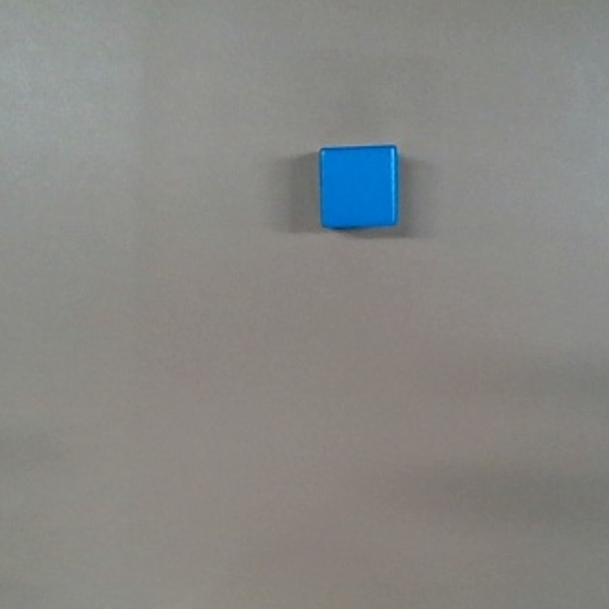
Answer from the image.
| estimated width of the blue block located at (358, 176) (cm) | 5.0 |
| depth at the blue block located at (358, 176) (cm) | 45.2 |
